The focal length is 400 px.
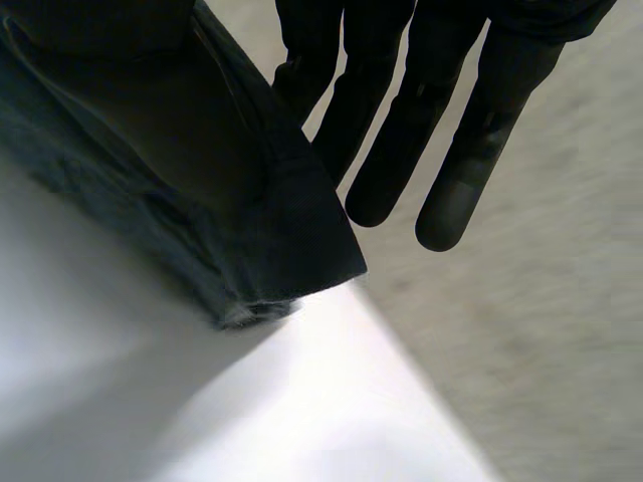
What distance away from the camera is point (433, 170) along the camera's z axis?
0.675 m

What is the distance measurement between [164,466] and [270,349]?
0.176 meters

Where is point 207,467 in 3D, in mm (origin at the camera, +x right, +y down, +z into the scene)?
(-79, 165, 281)

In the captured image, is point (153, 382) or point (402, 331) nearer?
point (153, 382)

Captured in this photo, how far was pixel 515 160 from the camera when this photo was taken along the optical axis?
2.037 ft

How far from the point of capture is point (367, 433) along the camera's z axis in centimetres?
45.5

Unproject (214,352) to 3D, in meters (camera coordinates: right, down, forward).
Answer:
(-0.095, 0.106, 0.364)

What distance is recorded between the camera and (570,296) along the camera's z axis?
1.962ft

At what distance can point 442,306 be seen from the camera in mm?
678

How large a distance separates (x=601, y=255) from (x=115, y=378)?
64.1 centimetres

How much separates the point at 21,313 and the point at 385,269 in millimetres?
555

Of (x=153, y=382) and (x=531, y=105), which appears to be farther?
(x=531, y=105)

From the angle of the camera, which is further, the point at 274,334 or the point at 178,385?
the point at 274,334

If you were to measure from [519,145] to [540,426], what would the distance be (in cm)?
44.8

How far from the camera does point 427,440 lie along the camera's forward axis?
55.7 centimetres

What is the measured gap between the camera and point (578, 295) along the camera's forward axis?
594 millimetres

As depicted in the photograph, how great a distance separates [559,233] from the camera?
23.63 inches
